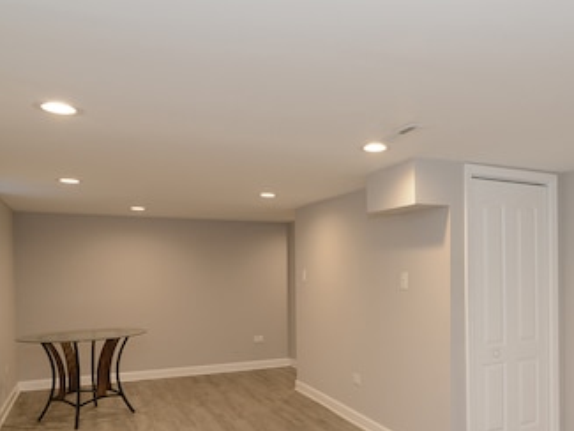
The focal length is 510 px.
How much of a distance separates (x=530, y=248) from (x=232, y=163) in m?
2.32

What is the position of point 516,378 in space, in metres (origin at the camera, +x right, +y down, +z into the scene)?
(1.75, 1.25, 3.58)

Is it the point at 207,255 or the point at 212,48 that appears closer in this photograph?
the point at 212,48

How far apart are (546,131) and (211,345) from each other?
19.7ft

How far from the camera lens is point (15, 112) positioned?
2791 mm

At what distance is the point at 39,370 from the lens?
6.97 m

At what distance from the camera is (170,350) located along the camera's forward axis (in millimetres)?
7458

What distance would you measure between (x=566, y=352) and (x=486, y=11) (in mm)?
3186

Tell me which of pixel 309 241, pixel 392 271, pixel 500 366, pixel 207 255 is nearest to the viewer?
pixel 500 366

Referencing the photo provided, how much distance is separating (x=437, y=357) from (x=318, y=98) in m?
2.18

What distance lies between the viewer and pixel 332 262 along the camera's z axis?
531 centimetres

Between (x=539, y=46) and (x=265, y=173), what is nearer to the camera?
(x=539, y=46)

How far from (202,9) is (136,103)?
3.33 ft

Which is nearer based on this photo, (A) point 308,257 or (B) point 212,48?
(B) point 212,48

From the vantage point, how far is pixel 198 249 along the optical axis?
770 centimetres

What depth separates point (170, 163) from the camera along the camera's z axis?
3841mm

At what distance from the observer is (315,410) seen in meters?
5.28

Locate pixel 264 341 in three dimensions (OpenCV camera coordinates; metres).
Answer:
(-0.31, 1.92, 7.80)

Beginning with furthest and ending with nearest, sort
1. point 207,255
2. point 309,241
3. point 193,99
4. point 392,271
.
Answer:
point 207,255 → point 309,241 → point 392,271 → point 193,99

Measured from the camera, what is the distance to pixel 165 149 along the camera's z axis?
3424 millimetres

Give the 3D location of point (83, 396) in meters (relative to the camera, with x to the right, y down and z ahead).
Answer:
(-2.31, 2.15, 6.43)

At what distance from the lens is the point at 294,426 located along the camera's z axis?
188 inches

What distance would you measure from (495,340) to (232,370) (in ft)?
15.9
